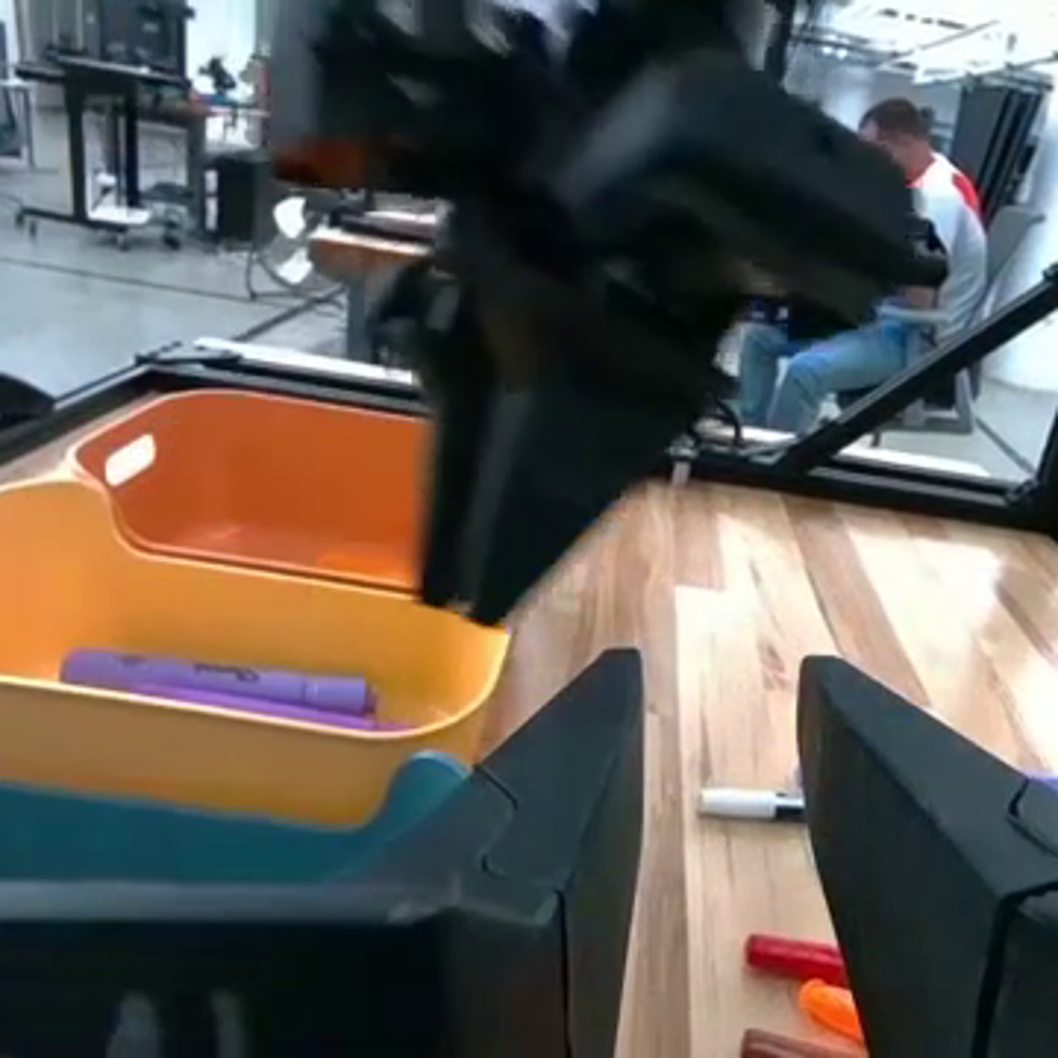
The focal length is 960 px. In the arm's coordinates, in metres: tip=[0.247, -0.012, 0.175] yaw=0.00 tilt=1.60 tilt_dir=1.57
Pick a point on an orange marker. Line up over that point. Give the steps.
Orange marker: at (827, 1000)
Spot straight below the gripper: below the image
Error right in the image ≈ 0.076 m
Error up in the image ≈ 0.146 m
Image right, in the arm's axes = (cos(yaw), sin(yaw)) = (cos(0.00), sin(0.00)) = (1.000, 0.000)
Image up, in the arm's axes = (-sin(yaw), cos(yaw)) = (0.000, 1.000)
Move = error right · image right + error up · image up = 0.076 · (1.000, 0.000) + 0.146 · (0.000, 1.000) = (0.076, 0.146) m
Goal = tip + move = (0.247, -0.012) + (0.076, 0.146) = (0.323, 0.134) m
Length of the move = √(0.076² + 0.146²) = 0.165 m
Lined up to begin with (within 0.02 m)? 0.165 ≥ 0.02, so no
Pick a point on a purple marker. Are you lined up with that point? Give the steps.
Purple marker: at (198, 677)
Spot straight below the gripper: below the image
Error right in the image ≈ -0.163 m
Error up in the image ≈ 0.227 m
Image right, in the arm's axes = (cos(yaw), sin(yaw)) = (cos(0.00), sin(0.00)) = (1.000, 0.000)
Image up, in the arm's axes = (-sin(yaw), cos(yaw)) = (0.000, 1.000)
Move = error right · image right + error up · image up = -0.163 · (1.000, 0.000) + 0.227 · (0.000, 1.000) = (-0.163, 0.227) m
Goal = tip + move = (0.247, -0.012) + (-0.163, 0.227) = (0.084, 0.215) m
Length of the move = √((-0.163)² + 0.227²) = 0.279 m
Lined up (within 0.02 m)? 0.279 ≥ 0.02, so no
